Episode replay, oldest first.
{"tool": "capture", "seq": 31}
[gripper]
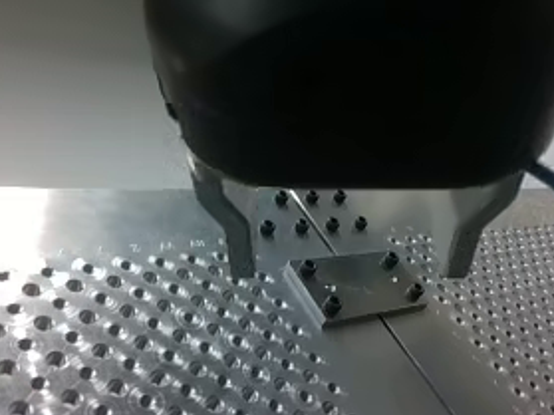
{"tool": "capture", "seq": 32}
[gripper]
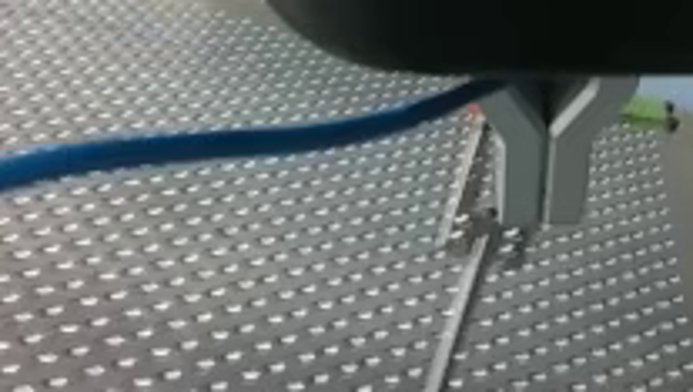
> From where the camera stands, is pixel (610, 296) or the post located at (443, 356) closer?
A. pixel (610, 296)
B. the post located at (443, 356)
B. the post located at (443, 356)
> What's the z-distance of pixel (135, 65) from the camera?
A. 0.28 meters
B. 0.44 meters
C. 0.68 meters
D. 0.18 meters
C. 0.68 meters
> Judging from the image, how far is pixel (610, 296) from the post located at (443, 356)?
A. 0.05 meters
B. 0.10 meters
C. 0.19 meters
C. 0.19 meters
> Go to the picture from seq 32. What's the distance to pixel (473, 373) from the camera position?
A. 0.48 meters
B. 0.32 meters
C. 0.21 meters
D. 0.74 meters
A. 0.48 meters
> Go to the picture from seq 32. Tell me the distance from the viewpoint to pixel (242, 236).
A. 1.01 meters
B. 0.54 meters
B. 0.54 meters
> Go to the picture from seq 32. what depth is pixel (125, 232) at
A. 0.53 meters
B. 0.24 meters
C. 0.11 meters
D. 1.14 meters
A. 0.53 meters
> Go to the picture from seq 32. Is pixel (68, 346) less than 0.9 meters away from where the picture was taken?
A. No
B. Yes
B. Yes
